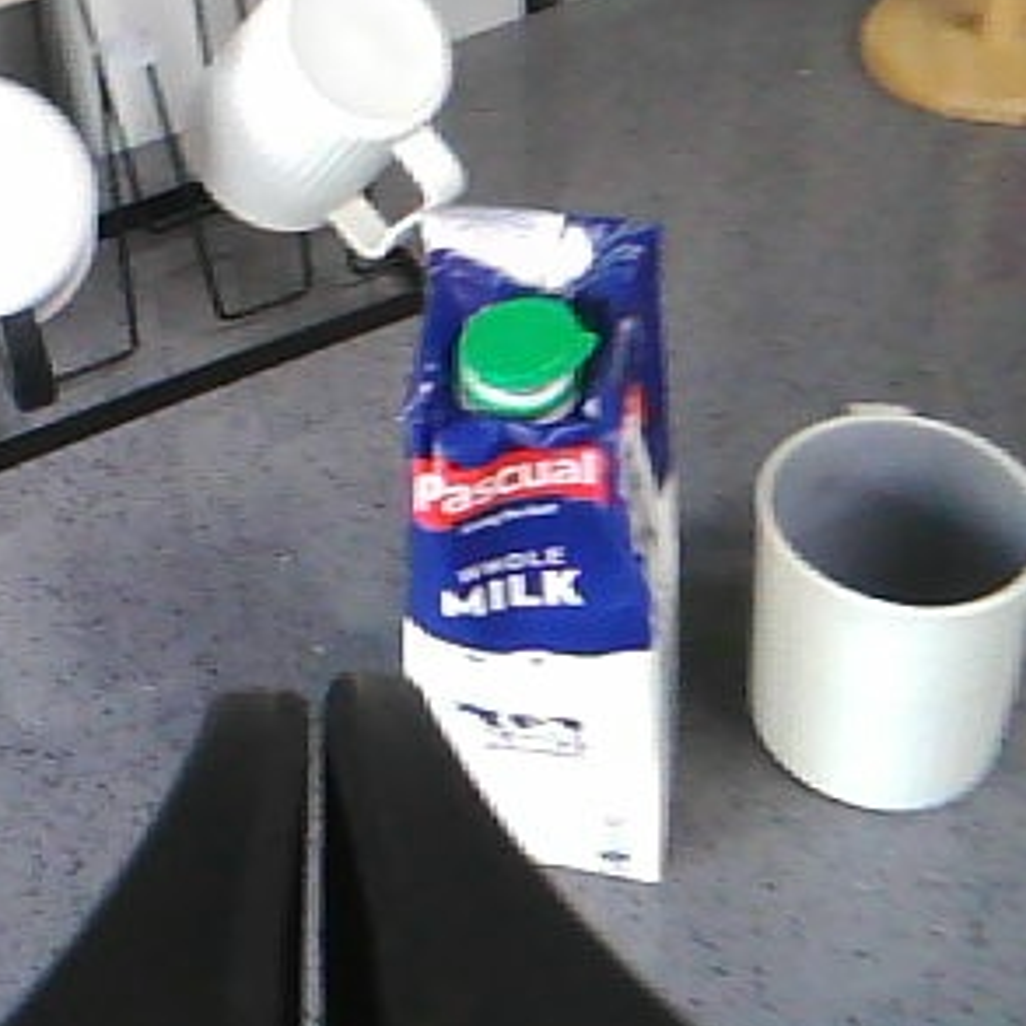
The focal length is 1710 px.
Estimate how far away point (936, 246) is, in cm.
75.3
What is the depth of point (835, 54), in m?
0.88
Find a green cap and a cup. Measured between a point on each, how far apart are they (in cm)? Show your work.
Green cap: at (523, 348), depth ≈ 43.4 cm
Cup: at (905, 537), depth ≈ 55.2 cm
Difference in the image plane ≈ 14.6 cm
Depth difference = 55.2 - 43.4 = 11.8 cm
Total distance = sqrt(difference in the image plane^2 + depth difference^2) = sqrt(14.6^2 + 11.8^2) = 18.8 cm
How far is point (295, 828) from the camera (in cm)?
9.3
